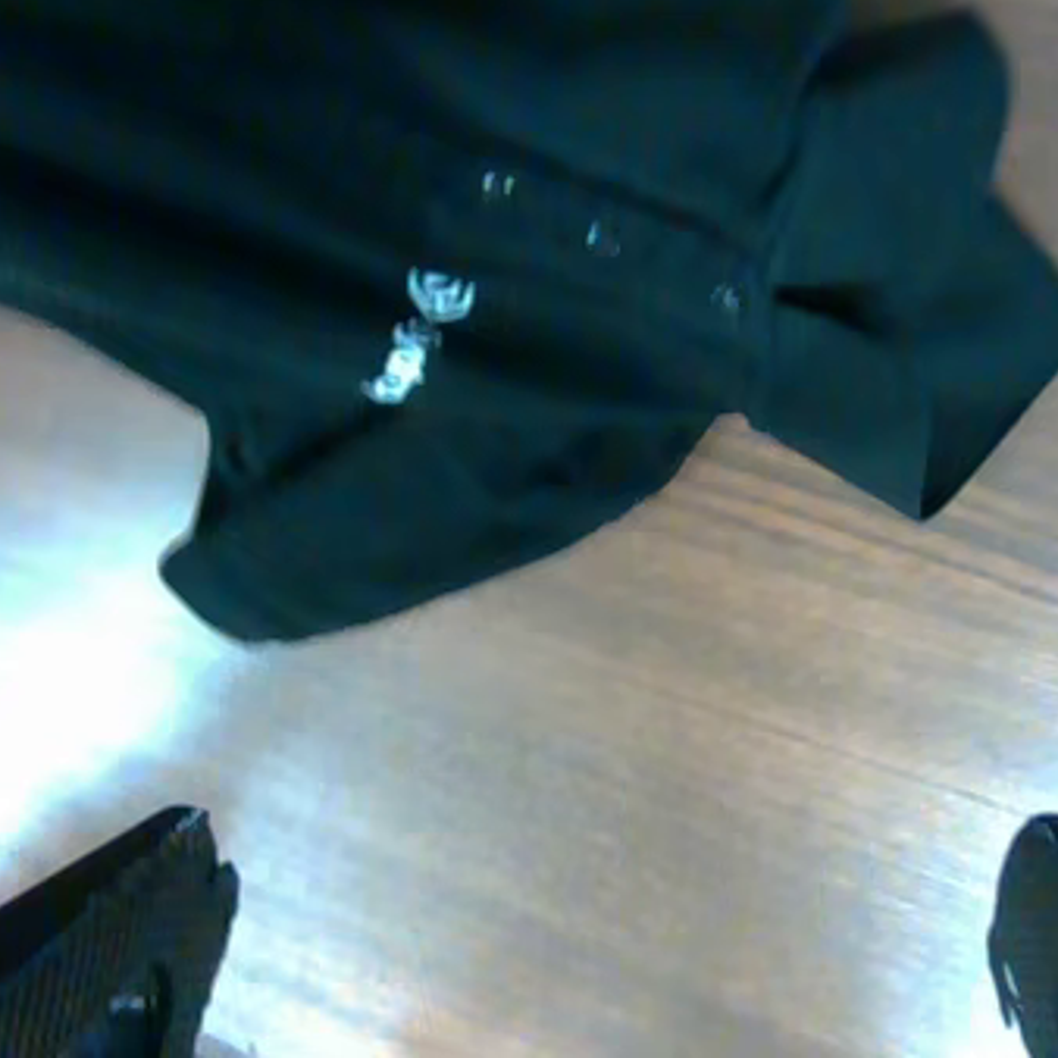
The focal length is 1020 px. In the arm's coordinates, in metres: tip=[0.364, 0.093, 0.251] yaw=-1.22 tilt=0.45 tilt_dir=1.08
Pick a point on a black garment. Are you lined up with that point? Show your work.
Black garment: pixel (186, 136)
Spot straight below the gripper: (853, 523)
Error right in the image ≈ -0.218 m
Error up in the image ≈ 0.129 m
Image right, in the arm's axes = (cos(yaw), sin(yaw)) = (cos(-1.22), sin(-1.22)) = (0.344, -0.939)
Image up, in the arm's axes = (-sin(yaw), cos(yaw)) = (0.939, 0.344)
Move = error right × image right + error up × image up = -0.218 × (0.344, -0.939) + 0.129 × (0.939, 0.344) = (0.046, 0.249) m
Goal = tip + move = (0.364, 0.093) + (0.046, 0.249) = (0.410, 0.342) m
Distance to move = √(0.046² + 0.249²) = 0.253 m
Lined up (within 0.02 m)? 0.253 ≥ 0.02, so no
